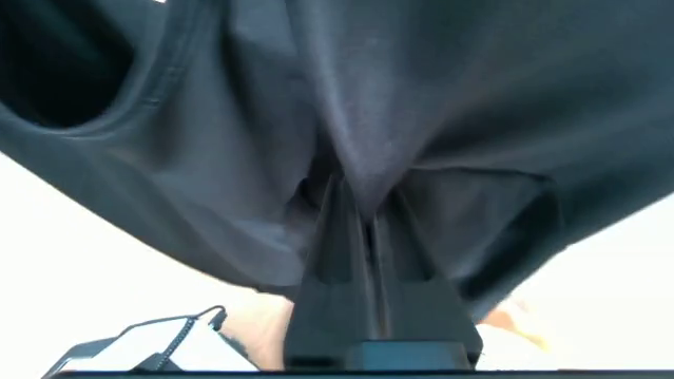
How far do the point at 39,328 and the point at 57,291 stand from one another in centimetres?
10.0

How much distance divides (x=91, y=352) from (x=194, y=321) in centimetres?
23.1

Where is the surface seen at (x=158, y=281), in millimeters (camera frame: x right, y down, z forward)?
(-548, 282, 1035)

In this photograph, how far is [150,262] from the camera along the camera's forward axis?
104.7 centimetres

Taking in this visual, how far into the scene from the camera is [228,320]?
910 millimetres

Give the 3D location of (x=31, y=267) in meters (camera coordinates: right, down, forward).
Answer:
(-0.899, 0.230, 0.978)

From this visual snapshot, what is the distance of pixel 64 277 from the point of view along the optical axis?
3.236 feet

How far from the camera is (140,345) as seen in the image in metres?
0.762

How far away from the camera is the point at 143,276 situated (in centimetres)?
103.3

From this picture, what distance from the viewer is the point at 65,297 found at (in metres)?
0.967

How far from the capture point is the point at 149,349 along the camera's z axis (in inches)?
29.83

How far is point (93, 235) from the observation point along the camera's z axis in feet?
3.446

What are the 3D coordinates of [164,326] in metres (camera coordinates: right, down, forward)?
(-0.404, 0.320, 0.784)

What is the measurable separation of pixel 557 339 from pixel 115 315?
125.9 cm

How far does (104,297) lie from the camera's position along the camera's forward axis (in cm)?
98.6
